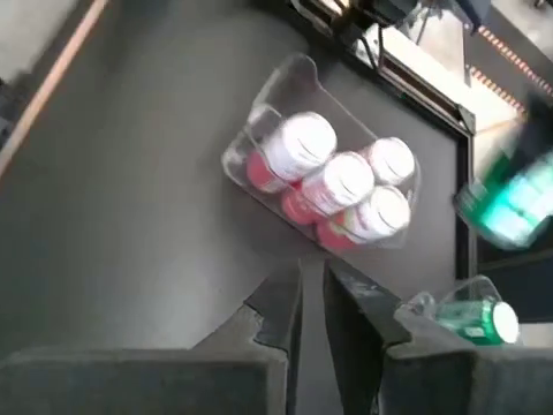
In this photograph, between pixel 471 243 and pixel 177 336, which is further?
pixel 471 243

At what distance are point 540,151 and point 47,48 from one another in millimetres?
501

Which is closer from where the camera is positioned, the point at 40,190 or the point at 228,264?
the point at 40,190

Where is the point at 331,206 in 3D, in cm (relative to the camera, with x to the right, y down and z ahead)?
(6.6, -0.1, 46.1)

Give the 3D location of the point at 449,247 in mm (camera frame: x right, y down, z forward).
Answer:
(328, 75, 715)

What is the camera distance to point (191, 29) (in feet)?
1.755

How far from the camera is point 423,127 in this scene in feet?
2.551

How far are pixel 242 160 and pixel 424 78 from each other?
19.73 inches

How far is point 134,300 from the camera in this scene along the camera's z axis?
39.9 cm

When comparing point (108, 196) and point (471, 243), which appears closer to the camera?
point (108, 196)

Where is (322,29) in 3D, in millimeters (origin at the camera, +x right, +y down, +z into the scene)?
(80, -316, 670)

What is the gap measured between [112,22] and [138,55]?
0.051m

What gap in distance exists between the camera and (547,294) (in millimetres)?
1503

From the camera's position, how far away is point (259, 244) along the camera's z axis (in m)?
0.499

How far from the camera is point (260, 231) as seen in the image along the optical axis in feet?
1.658

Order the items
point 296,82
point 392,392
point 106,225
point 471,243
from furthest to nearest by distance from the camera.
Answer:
point 471,243, point 296,82, point 106,225, point 392,392

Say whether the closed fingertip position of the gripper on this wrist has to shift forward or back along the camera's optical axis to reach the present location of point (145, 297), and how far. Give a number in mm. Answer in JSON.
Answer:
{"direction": "forward", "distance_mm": 296}

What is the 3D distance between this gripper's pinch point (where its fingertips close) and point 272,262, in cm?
39.7

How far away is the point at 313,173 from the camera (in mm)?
457

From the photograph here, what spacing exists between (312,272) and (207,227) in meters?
0.165

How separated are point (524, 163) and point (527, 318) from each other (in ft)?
5.643

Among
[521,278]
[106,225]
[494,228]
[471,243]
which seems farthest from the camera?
[521,278]

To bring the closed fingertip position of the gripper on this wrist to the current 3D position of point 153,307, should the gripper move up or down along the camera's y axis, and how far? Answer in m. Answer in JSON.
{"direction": "down", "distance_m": 0.089}

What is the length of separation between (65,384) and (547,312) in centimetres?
198.3

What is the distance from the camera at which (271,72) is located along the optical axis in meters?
0.595

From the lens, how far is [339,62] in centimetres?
69.1

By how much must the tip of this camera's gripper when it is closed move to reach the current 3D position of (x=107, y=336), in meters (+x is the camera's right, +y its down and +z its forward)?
(-0.179, 0.110, 0.266)
